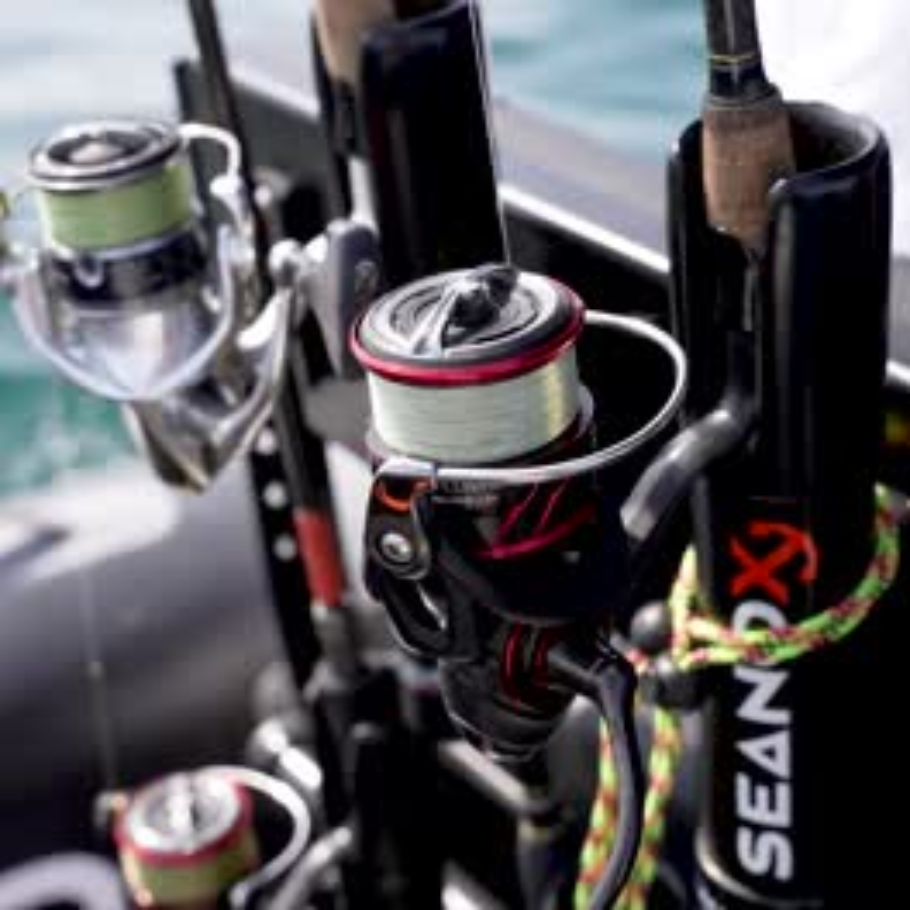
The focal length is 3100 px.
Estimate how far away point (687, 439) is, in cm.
72.9
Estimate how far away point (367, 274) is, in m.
0.791
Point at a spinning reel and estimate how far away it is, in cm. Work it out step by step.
Location: (494, 494)
Edge pixels: (477, 270), (518, 756)
Size in the image = √((518 - 477)² + (756 - 270)²) = 488 px
Real size ≈ 11.0 cm
Distance from the camera = focal length × real size / size in the image = 3100 × 11.0 / 488 = 69.9 cm
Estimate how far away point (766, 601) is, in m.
0.765
